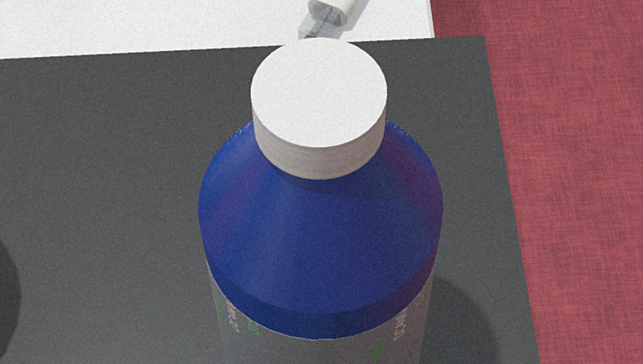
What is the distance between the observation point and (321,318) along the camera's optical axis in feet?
0.892

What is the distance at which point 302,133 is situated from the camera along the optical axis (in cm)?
24.0

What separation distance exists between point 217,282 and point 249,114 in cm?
15.4

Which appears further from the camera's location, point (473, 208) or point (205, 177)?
point (473, 208)

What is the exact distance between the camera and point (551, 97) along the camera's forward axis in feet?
3.898

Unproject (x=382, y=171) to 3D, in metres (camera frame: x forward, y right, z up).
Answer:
(0.261, 0.014, 0.003)

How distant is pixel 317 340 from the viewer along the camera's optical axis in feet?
0.928

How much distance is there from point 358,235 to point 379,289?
1.7 centimetres

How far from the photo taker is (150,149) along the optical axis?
0.426 m

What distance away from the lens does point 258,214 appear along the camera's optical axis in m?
0.263

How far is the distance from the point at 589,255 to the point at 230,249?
0.865 metres

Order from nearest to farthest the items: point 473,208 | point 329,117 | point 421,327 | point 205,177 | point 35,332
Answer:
point 329,117 → point 205,177 → point 421,327 → point 35,332 → point 473,208

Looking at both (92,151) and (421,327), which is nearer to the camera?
(421,327)

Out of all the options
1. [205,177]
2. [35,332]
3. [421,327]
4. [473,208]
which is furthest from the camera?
[473,208]

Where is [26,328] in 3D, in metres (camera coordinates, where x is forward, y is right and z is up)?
(0.387, -0.102, -0.051)

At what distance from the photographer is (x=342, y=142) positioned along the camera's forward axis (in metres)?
0.238

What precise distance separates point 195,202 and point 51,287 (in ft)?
0.197

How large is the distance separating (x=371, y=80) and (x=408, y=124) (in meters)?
0.185

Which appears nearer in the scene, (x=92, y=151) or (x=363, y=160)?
(x=363, y=160)

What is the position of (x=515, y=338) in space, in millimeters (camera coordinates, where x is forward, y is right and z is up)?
(383, 67, -54)

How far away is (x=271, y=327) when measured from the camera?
0.928ft

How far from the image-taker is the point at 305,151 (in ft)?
0.787

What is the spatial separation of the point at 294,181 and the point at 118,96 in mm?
202
